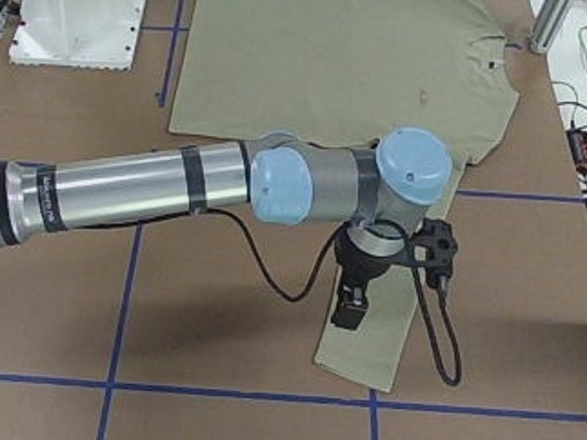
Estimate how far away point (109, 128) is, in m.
1.313
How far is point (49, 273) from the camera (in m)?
1.129
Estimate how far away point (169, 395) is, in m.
1.013
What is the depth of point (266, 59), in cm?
142.8
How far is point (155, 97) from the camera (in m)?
1.360
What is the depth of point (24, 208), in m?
0.737
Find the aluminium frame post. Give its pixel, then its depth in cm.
(540, 30), 138.3 cm
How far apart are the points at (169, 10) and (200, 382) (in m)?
0.867
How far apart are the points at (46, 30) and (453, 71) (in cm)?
87.2
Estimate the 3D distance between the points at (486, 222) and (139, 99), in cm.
70.7
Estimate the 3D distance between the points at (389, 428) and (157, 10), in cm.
101.5
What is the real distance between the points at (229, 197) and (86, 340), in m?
0.432
